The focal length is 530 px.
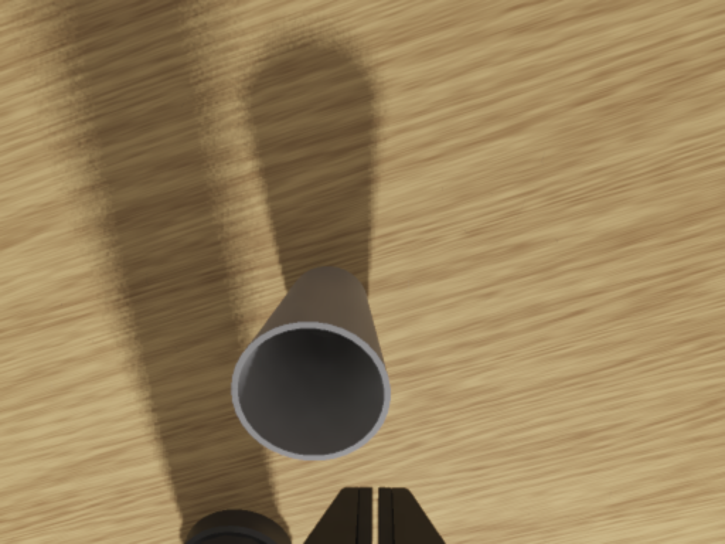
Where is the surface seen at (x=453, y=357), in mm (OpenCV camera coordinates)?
(64, 60, 376)

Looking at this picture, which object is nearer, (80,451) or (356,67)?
(356,67)

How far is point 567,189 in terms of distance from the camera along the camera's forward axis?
1.103 feet

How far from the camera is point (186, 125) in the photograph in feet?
1.07

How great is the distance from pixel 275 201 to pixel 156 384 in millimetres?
164

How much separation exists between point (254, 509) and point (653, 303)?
0.33 m

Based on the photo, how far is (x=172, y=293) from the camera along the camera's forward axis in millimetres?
363

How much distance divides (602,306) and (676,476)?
16.0 centimetres

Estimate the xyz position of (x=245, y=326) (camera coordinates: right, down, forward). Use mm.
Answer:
(-81, 38, 370)

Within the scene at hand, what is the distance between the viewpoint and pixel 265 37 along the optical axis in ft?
1.02

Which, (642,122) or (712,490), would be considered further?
(712,490)

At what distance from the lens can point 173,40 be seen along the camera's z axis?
311mm

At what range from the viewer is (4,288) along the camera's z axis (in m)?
0.36

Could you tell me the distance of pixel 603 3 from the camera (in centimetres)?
30.2

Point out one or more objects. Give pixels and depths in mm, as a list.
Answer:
- cup (315, 371): 331 mm

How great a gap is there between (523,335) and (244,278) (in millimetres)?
195

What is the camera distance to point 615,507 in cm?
41.8

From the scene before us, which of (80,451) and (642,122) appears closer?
(642,122)
